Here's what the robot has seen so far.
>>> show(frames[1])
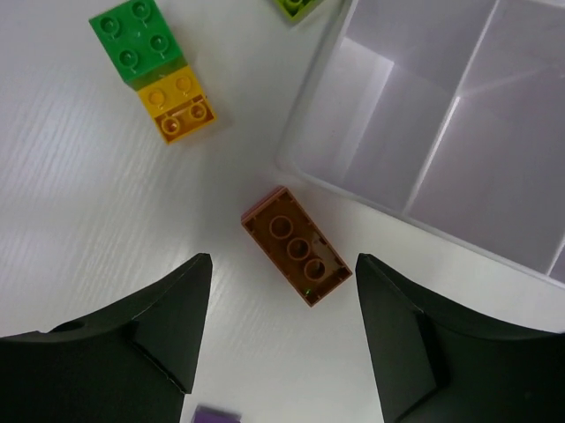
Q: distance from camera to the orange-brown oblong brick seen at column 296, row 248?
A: 19.8 cm
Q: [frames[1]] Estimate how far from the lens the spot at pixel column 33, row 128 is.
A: 19.4 cm
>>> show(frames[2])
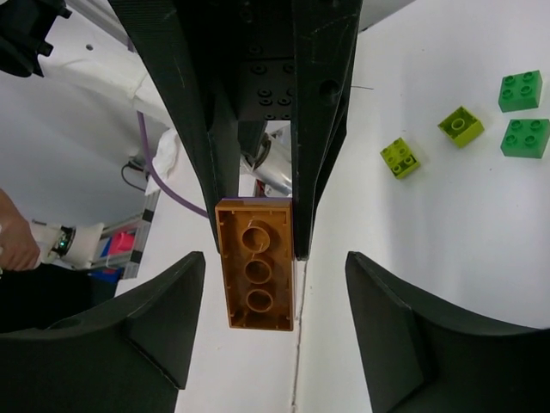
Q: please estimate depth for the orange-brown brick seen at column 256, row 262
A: 15.5 cm
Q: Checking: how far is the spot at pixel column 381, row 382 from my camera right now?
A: 9.9 cm
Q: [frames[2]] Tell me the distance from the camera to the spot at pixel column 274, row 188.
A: 53.5 cm
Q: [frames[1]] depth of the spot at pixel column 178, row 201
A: 21.0 cm
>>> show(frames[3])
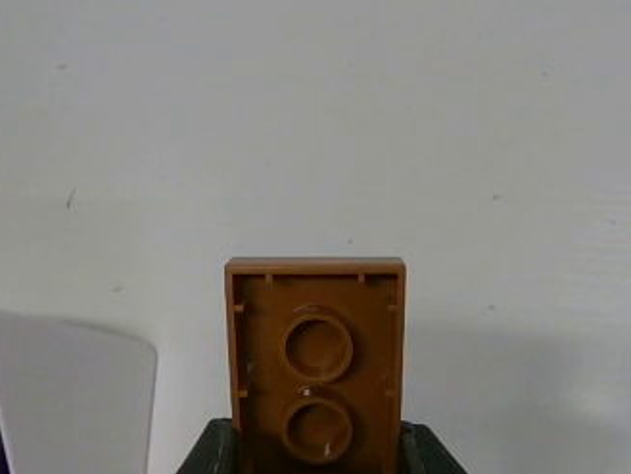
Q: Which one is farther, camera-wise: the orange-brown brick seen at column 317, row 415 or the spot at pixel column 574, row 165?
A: The spot at pixel column 574, row 165
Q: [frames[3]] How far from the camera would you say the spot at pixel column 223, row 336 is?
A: 41.8 cm
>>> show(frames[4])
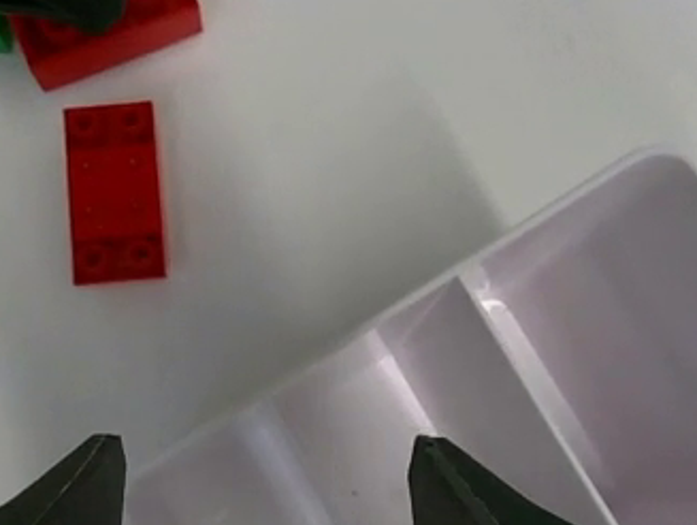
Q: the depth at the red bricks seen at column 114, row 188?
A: 28.4 cm
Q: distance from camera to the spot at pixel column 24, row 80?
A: 31.0 cm
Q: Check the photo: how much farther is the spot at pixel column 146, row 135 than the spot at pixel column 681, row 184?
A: 10.6 cm
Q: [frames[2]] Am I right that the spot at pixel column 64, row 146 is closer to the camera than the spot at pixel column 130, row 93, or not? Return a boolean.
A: False
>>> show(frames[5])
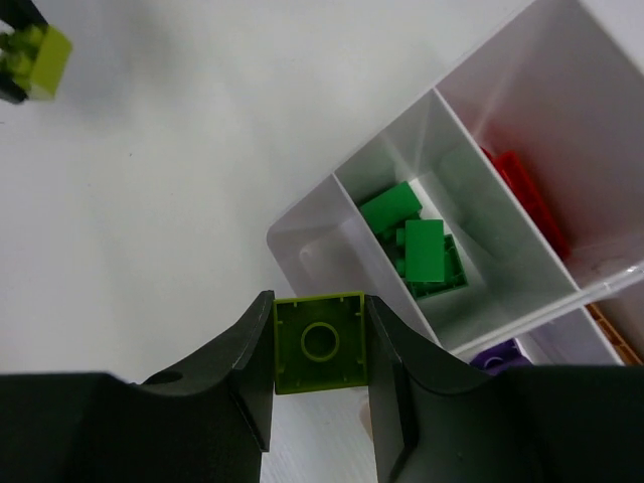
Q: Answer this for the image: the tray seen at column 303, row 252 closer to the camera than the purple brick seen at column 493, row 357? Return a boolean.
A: False
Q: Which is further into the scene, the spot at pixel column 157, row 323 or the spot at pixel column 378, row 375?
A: The spot at pixel column 157, row 323
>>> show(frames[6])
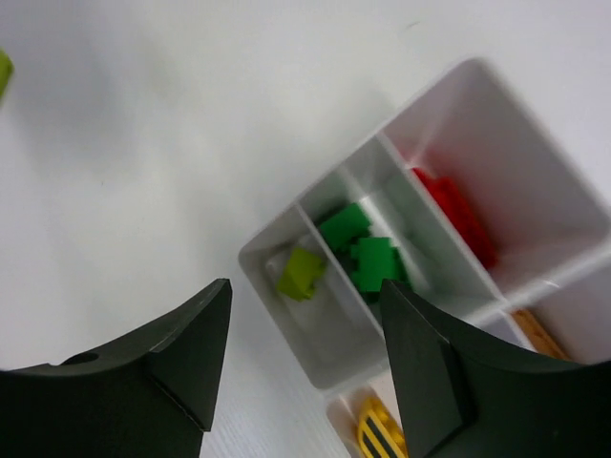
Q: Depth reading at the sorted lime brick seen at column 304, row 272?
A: 25.2 cm
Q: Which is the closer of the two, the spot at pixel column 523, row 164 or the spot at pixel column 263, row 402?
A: The spot at pixel column 523, row 164
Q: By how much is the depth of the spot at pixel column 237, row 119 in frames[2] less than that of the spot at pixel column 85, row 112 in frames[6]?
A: 12.5 cm
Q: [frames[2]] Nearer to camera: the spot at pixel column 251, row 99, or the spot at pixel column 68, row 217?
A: The spot at pixel column 251, row 99
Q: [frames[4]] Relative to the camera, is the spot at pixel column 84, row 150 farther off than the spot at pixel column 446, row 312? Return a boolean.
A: True
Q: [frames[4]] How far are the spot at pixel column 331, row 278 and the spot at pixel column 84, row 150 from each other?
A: 9.7 cm
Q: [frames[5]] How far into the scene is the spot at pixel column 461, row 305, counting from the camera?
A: 24.2 cm
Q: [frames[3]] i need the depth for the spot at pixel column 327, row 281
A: 13.3 cm
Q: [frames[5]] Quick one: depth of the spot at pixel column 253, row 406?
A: 8.9 cm
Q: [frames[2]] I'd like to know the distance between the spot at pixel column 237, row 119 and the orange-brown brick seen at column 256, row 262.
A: 8.5 cm
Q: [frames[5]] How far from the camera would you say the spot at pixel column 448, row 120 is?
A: 15.4 cm
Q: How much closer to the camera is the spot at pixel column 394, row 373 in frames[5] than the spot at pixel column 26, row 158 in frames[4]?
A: 22.1 cm
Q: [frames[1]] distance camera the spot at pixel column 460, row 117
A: 22.1 cm
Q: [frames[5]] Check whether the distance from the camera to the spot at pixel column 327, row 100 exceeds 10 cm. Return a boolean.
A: True
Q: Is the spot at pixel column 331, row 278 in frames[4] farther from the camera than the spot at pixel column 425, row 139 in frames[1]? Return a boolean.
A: True
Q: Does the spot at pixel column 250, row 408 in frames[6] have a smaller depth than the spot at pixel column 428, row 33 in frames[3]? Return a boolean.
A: True
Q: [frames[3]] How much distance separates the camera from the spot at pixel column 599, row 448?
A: 33.0 cm
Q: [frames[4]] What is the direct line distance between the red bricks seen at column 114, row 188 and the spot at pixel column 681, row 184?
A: 18.0 cm
